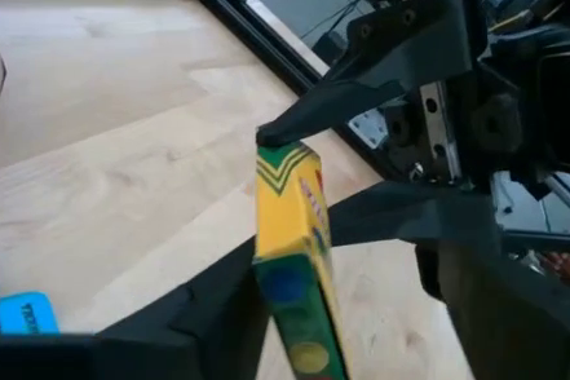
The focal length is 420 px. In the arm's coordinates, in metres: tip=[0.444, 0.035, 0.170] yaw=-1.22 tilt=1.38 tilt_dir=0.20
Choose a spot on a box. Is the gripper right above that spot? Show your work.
Box: pixel (291, 273)
Spot straight below the gripper: below the picture
Gap right in the picture ≈ -0.023 m
Gap up in the picture ≈ -0.027 m (measured in the arm's xy plane; from this camera angle, the point appears above the landing spot)
Picture right, in the arm's axes = (cos(yaw), sin(yaw)) = (cos(-1.22), sin(-1.22)) = (0.344, -0.939)
Picture up, in the arm's axes = (-sin(yaw), cos(yaw)) = (0.939, 0.344)
Move = gap right · picture right + gap up · picture up = -0.023 · (0.344, -0.939) + (-0.027) · (0.939, 0.344) = (-0.033, 0.012) m
New position = tip + move = (0.444, 0.035) + (-0.033, 0.012) = (0.411, 0.047) m
Length of the move = √((-0.033)² + 0.012²) = 0.035 m
Lined up (within 0.02 m)? 0.035 ≥ 0.02, so no
